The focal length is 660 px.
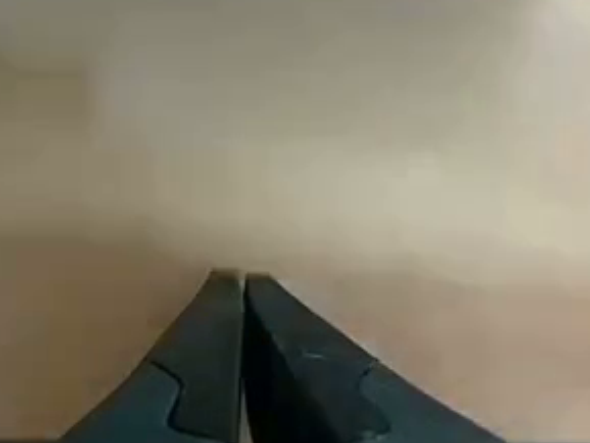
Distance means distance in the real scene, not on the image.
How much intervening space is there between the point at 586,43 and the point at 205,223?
8.5cm

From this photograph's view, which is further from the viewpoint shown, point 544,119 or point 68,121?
point 544,119

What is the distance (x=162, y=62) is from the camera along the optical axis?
11.1 centimetres

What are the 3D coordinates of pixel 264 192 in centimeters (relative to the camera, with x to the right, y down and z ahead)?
(-0.6, -0.5, 11.6)

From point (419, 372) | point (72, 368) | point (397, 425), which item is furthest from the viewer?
point (419, 372)

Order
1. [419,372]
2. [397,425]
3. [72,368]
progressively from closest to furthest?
[397,425] < [72,368] < [419,372]

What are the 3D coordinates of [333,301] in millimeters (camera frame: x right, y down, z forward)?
(6, 14, 118)

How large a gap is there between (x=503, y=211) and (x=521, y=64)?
2.9 centimetres

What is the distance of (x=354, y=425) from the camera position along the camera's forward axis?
0.06 meters

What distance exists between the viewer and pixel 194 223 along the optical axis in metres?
0.11

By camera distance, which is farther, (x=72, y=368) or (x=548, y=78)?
(x=548, y=78)

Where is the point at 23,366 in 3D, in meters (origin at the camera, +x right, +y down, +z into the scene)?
(-0.042, 0.023, 0.099)

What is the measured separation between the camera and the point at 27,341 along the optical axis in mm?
100

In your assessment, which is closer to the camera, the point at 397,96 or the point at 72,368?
the point at 72,368

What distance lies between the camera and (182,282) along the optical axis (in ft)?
0.36

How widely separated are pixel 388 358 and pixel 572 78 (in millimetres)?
66

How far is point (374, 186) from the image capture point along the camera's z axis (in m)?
0.12

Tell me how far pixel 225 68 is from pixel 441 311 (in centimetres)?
5.8

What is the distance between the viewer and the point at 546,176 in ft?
0.44

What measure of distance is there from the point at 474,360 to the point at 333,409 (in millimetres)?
67

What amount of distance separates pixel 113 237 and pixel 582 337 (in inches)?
3.50

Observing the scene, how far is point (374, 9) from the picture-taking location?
125 millimetres

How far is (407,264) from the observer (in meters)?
0.12
